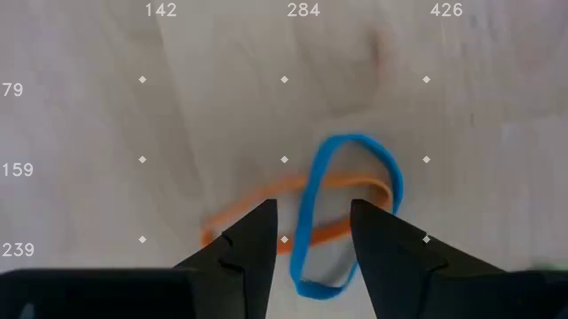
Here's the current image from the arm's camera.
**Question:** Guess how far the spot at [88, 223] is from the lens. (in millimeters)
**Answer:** About 131 mm.

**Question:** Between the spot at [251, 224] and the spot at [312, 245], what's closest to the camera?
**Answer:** The spot at [251, 224].

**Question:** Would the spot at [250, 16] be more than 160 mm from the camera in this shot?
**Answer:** Nope.

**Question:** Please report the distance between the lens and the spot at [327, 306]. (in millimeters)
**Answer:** About 135 mm.

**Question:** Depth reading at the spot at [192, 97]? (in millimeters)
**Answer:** About 109 mm.

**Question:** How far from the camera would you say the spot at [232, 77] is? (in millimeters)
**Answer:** About 106 mm.

